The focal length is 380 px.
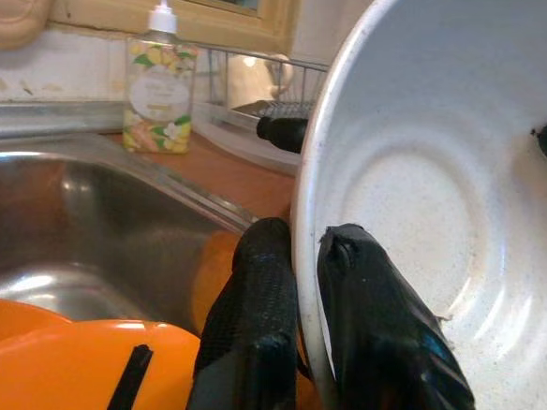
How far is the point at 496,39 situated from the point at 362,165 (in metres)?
0.060

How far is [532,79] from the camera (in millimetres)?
135

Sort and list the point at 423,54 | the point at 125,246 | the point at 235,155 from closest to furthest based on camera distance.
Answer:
1. the point at 423,54
2. the point at 125,246
3. the point at 235,155

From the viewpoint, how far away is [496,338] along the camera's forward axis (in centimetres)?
14.7

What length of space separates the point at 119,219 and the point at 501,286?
334mm

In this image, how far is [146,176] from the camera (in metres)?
0.360

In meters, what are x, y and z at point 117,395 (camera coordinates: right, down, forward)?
(-0.123, 0.151, 0.295)

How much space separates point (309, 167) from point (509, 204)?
0.396 ft

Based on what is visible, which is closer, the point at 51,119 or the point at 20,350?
the point at 20,350

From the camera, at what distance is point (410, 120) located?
0.130m

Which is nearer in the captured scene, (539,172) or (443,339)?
(443,339)

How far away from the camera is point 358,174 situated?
124 millimetres

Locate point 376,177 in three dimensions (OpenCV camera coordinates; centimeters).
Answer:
(3.6, -0.9, 13.0)

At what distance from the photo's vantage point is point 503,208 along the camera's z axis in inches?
6.09

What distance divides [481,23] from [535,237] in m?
0.091

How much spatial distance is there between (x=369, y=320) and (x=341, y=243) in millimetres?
20

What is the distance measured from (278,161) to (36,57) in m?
0.291

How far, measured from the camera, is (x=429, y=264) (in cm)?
14.3

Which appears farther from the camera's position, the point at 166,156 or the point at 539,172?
the point at 166,156

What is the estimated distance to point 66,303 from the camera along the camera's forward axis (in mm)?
372

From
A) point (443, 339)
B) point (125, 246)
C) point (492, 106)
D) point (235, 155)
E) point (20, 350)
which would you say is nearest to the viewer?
point (443, 339)

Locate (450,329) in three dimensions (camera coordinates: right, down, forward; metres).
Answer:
(0.069, 0.048, 0.144)

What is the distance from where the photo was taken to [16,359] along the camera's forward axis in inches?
10.96
